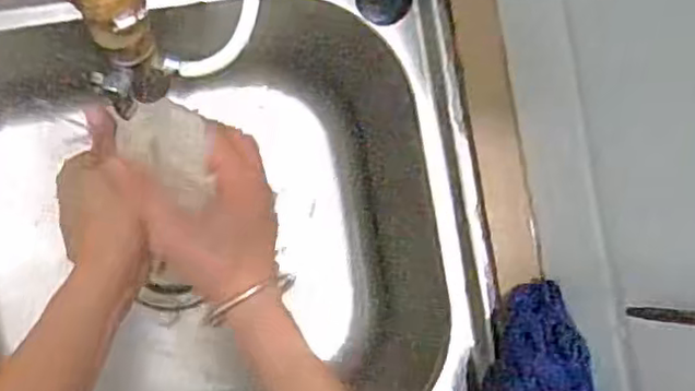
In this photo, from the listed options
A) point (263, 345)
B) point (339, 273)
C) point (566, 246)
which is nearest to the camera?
point (263, 345)

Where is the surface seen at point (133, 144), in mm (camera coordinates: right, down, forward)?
(-138, -33, 451)

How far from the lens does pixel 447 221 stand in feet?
1.708

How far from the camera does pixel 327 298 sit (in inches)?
26.15

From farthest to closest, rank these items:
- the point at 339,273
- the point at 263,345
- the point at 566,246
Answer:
the point at 339,273
the point at 566,246
the point at 263,345

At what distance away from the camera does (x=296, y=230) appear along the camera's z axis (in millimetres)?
677

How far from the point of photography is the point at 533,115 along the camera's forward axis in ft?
1.656

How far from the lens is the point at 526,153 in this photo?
0.510m

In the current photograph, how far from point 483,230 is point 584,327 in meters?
0.092

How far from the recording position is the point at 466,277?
0.514 m

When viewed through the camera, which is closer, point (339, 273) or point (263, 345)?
point (263, 345)

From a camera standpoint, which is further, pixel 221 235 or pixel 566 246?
pixel 566 246

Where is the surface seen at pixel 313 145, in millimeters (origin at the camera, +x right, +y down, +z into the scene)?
(-33, -46, 667)

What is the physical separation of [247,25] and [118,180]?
146 mm

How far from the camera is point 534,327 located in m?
0.482

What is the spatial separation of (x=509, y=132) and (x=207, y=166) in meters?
0.214

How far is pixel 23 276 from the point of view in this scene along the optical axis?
0.613 m

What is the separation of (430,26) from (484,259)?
0.547 feet

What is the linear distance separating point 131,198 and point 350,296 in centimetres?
28.0

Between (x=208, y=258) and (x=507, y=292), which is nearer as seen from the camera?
(x=208, y=258)

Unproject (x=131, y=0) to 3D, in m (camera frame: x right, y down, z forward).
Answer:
(-0.100, -0.090, 0.328)

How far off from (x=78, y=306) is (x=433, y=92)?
0.931 feet

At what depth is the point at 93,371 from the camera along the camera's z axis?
0.401 m
